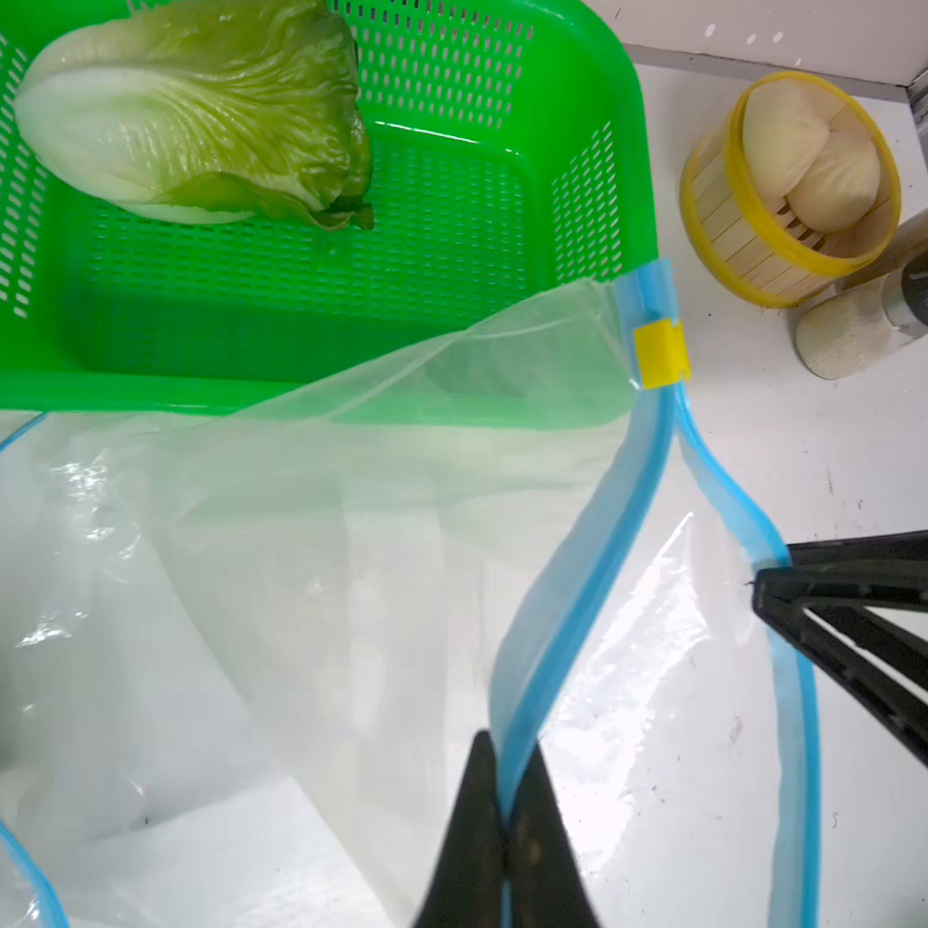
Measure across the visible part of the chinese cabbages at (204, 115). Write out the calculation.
True size ≈ 17.2 cm
Edges: (15, 115), (361, 115)
Size in pixels = 361 - 15 = 346 px
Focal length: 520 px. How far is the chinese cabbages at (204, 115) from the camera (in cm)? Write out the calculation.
Depth = focal length · true size / size in pixels = 520 · 17.2 / 346 = 25.8 cm
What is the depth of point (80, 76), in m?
0.248
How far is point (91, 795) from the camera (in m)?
0.268
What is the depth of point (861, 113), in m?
0.430
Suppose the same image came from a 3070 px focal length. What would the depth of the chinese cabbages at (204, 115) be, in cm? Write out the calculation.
Depth = focal length · true size / size in pixels = 3070 · 17.2 / 346 = 152.6 cm
